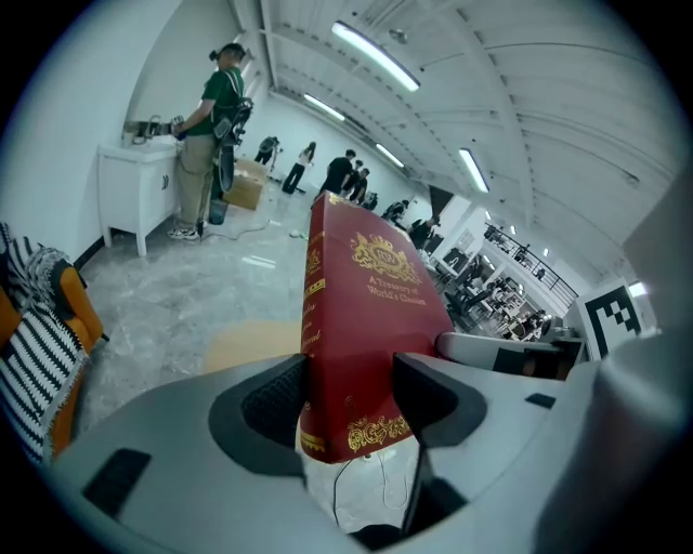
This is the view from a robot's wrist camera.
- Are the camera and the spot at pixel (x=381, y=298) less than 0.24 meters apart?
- Yes
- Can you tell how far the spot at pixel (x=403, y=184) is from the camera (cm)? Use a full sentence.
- The spot at pixel (x=403, y=184) lies at roughly 518.5 centimeters from the camera.
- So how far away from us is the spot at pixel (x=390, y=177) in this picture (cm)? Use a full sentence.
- Measured from the camera, the spot at pixel (x=390, y=177) is 500.3 centimeters away.
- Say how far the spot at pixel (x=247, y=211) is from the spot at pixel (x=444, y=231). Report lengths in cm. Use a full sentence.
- The 3D distance between the spot at pixel (x=247, y=211) and the spot at pixel (x=444, y=231) comes to 489.4 centimeters.
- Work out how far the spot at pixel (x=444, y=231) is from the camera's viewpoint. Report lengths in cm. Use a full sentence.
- From the lens, the spot at pixel (x=444, y=231) is about 434.5 centimeters away.
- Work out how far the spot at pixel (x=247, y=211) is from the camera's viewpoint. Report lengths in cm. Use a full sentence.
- Measured from the camera, the spot at pixel (x=247, y=211) is 219.4 centimeters away.
